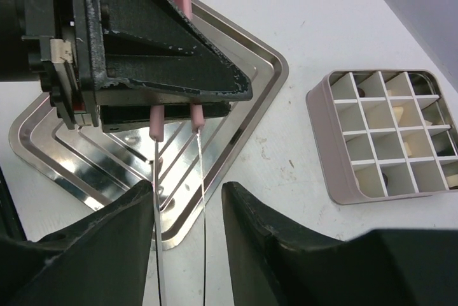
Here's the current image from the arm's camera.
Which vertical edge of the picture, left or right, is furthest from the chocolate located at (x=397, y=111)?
Left.
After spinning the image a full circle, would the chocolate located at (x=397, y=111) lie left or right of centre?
Right.
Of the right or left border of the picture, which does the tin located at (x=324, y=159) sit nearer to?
Right.
